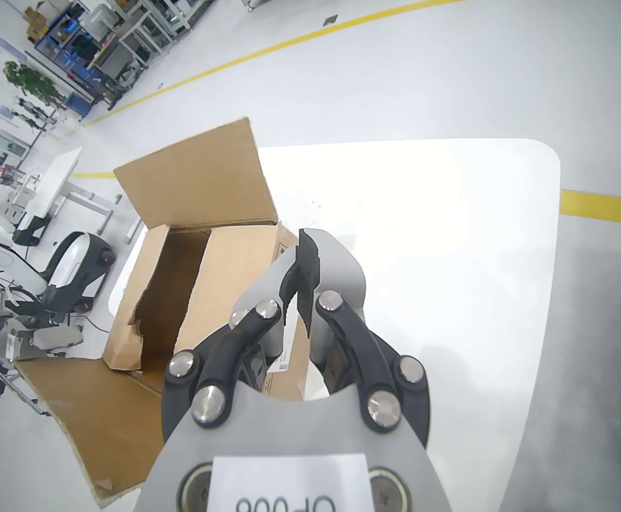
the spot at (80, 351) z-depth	1694 mm
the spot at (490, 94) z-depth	1041 mm
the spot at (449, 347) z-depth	290 mm
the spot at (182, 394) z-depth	62 mm
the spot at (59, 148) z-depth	4146 mm
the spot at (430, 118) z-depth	1141 mm
